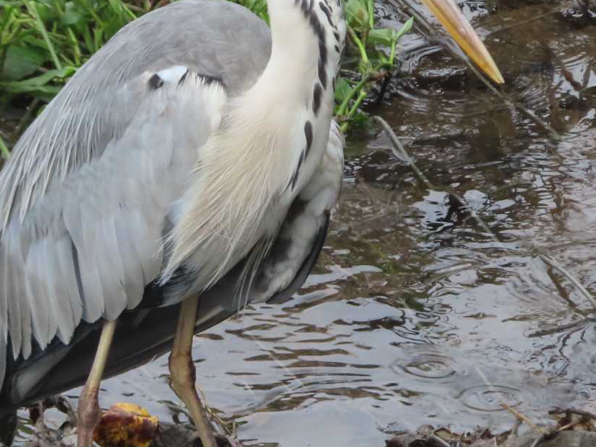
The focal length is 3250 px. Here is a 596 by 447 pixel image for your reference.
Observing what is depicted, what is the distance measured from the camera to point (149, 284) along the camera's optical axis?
8166mm

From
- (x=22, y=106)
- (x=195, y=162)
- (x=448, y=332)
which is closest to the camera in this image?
(x=195, y=162)

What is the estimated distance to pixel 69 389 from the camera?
9014mm

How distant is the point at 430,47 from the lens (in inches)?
477

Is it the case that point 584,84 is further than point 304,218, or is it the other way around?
point 584,84

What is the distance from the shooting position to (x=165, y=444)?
8.74 m

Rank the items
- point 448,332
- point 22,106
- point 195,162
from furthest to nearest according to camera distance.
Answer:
point 22,106
point 448,332
point 195,162

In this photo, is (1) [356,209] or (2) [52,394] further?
(1) [356,209]

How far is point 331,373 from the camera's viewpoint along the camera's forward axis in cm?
930

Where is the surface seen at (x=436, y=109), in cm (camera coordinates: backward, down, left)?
(-1154, -41, -49)

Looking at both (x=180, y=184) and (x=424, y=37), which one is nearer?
(x=180, y=184)

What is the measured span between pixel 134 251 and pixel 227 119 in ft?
1.49

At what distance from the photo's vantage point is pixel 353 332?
9.60 meters

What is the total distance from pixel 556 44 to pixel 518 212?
168 cm

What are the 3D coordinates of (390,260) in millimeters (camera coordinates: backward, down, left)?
(-10175, 115, -289)

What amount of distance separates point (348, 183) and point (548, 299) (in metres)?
1.34

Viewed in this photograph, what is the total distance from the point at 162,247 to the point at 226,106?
41 cm

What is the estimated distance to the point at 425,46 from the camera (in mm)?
12121

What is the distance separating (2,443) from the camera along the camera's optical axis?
8.78m

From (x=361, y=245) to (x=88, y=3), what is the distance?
130 cm

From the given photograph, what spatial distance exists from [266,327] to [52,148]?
63.6 inches

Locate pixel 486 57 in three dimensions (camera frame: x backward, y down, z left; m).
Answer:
(-7.37, -0.38, -0.43)

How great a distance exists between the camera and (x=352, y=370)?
930 cm
